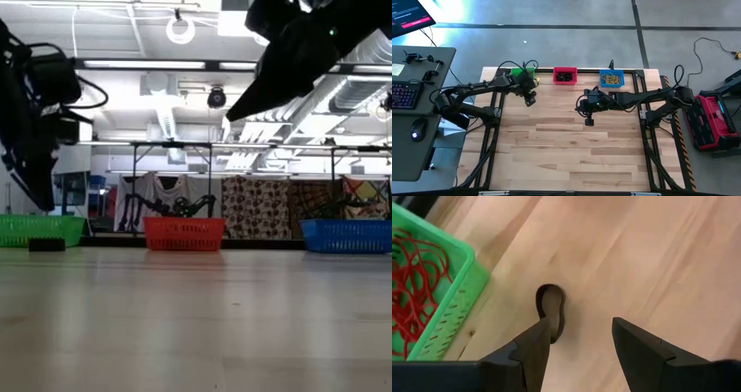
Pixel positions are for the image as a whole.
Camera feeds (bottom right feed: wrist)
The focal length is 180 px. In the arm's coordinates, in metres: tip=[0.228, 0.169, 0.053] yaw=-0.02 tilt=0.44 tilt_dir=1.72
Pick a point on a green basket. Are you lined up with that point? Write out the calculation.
Green basket: at (445, 313)
Going straight down, the gripper lands at: (583, 320)
Gap right in the picture ≈ -0.105 m
Gap up in the picture ≈ 0.007 m
Picture right, in the arm's axes = (cos(yaw), sin(yaw)) = (cos(-0.02), sin(-0.02)) = (1.000, -0.020)
Picture up, in the arm's axes = (-sin(yaw), cos(yaw)) = (0.020, 1.000)
Move = gap right × picture right + gap up × picture up = -0.105 × (1.000, -0.020) + 0.007 × (0.020, 1.000) = (-0.105, 0.009) m
Target = tip + move = (0.228, 0.169) + (-0.105, 0.009) = (0.123, 0.178) m
Distance to move = √((-0.105)² + 0.009²) = 0.105 m
Lined up (within 0.02 m)? 0.105 ≥ 0.02, so no
